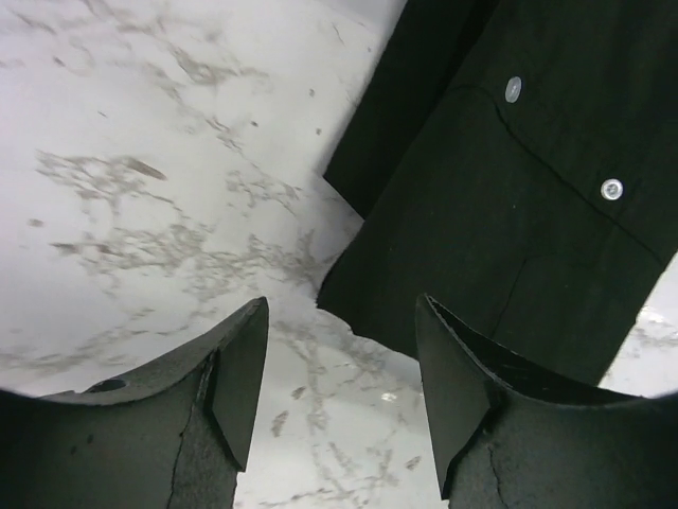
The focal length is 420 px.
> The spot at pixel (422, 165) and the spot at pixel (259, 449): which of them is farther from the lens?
The spot at pixel (259, 449)
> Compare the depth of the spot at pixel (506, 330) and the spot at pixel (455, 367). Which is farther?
The spot at pixel (506, 330)
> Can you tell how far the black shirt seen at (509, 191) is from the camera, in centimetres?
21.5 cm
